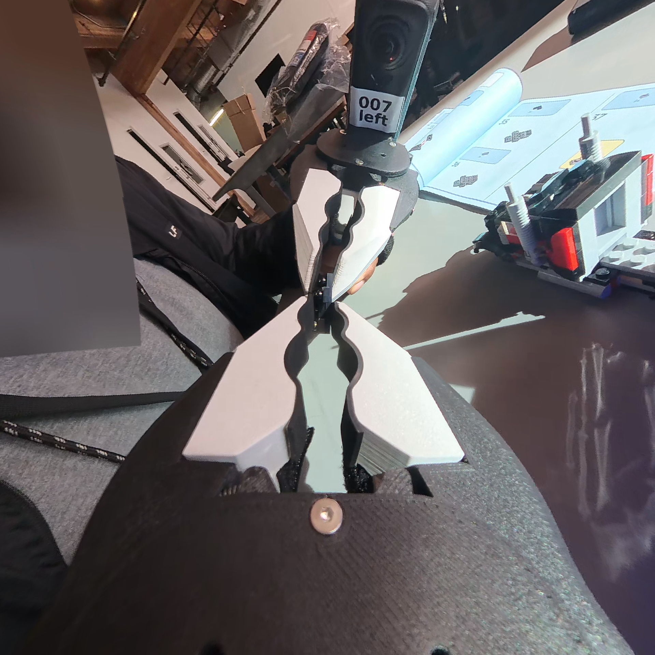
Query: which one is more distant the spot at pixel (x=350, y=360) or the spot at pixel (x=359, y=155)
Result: The spot at pixel (x=359, y=155).
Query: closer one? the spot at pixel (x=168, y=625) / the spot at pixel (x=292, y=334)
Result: The spot at pixel (x=168, y=625).
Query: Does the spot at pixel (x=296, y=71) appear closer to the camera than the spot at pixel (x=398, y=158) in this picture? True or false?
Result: False.
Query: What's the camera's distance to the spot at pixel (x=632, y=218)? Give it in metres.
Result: 0.126 m.
